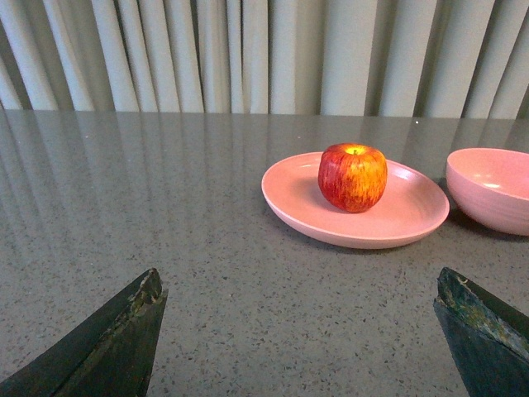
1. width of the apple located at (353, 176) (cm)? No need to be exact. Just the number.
7
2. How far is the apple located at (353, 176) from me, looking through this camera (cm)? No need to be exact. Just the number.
32
